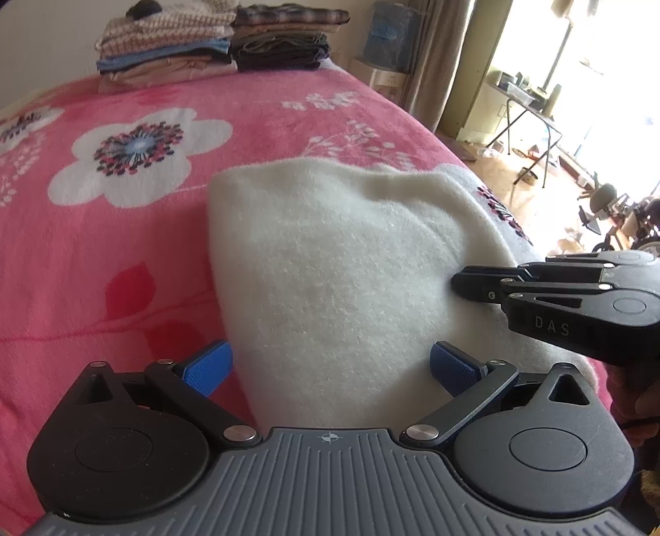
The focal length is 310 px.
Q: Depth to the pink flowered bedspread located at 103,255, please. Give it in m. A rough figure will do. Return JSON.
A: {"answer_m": 0.21}
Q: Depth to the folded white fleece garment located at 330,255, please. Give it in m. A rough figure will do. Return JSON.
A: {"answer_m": 0.18}
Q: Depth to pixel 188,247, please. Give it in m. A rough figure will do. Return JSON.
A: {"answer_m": 0.24}
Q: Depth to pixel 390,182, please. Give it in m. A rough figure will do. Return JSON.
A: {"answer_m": 0.27}
